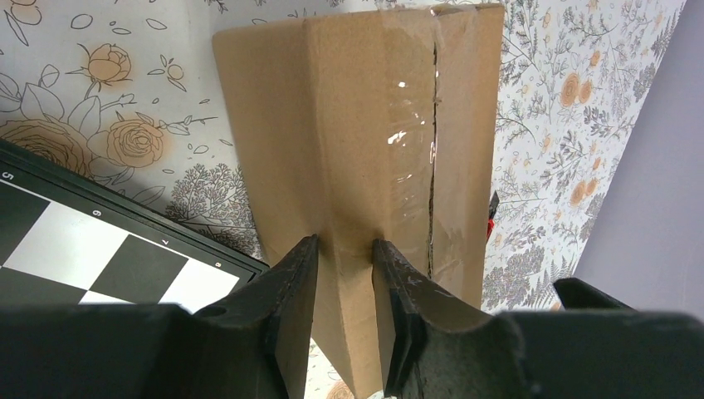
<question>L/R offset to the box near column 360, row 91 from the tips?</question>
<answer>right by 0.5 cm</answer>
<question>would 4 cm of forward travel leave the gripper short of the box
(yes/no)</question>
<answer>no</answer>
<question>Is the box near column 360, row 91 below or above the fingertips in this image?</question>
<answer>above</answer>
